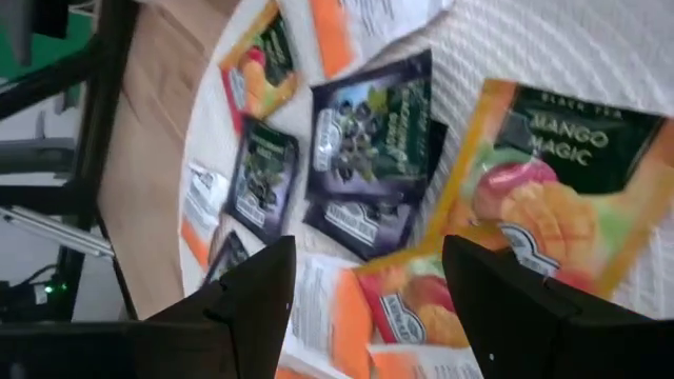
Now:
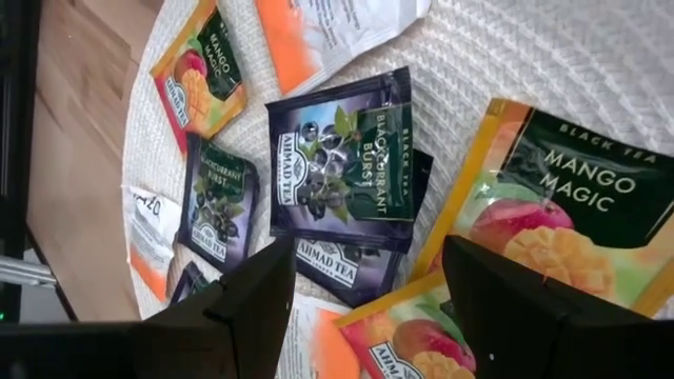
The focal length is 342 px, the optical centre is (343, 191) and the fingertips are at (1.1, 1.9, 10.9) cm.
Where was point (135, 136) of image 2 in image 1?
[198, 120]
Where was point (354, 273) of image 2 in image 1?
[374, 232]
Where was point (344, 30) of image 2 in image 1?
[382, 21]
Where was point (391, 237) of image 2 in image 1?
[408, 194]
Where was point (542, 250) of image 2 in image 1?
[533, 203]
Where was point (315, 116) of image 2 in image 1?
[351, 94]
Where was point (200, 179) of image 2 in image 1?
[249, 154]
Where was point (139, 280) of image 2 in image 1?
[185, 248]
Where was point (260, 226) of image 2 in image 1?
[297, 194]
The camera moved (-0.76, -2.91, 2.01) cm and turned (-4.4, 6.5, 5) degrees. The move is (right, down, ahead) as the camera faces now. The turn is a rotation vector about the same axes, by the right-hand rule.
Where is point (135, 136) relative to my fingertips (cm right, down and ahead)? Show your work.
Same point in image 1: (198, 120)
Lens distortion: small
With the camera's turn undone = (198, 120) rotated by (4.4, -6.5, -5) degrees = (139, 103)
Parallax in y = 103 − 136 = -33 px
Pixels from centre = 103 − 191 = -88 px
Depth = (focal length × move down − pixels from centre × move ahead) / parallax = (342 × (-2.91) − (-88) × 2.01) / (-33) = (-995.22 − (-176.88)) / (-33) = -818.34 / (-33) = 24.8 cm
Right of the camera ≈ -15.2 cm
Down from the camera ≈ -4.1 cm
Offset = (right, down, depth) − fingertips = (-15.2, -4.1, 24.8) − (1.1, 1.9, 10.9) = (-16.3, -6.0, 13.9) cm
Between the fingers? no
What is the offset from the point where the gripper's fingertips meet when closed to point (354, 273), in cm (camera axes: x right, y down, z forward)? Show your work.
Same point in image 1: (374, 232)
Lens distortion: small
With the camera's turn undone = (374, 232) rotated by (4.4, -6.5, -5) degrees = (337, 204)
Parallax in y = 204 − 273 = -69 px
Pixels from centre = 204 − 191 = 13 px
Depth = (focal length × move down − pixels from centre × move ahead) / parallax = (342 × (-2.91) − 13 × 2.01) / (-69) = (-995.22 − 26.13) / (-69) = -1021.35 / (-69) = 14.8 cm
Right of the camera = (x − centre x) × depth / focal length = (354 − 343) × 14.8 / 342 = 0.5 cm
Down from the camera = (y − centre y) × depth / focal length = (273 − 191) × 14.8 / 342 = 3.5 cm
Offset = (right, down, depth) − fingertips = (0.5, 3.5, 14.8) − (1.1, 1.9, 10.9) = (-0.6, 1.6, 3.9) cm
Between the fingers? no
